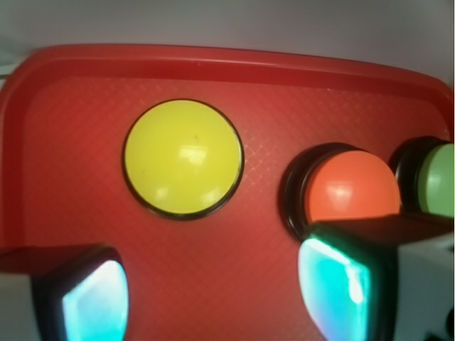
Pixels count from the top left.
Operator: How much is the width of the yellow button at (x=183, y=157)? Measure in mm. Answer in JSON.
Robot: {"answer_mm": 72}
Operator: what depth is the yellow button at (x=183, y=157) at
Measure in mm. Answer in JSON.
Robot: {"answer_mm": 142}
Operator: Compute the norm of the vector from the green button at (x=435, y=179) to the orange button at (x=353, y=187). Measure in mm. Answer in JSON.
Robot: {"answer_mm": 79}
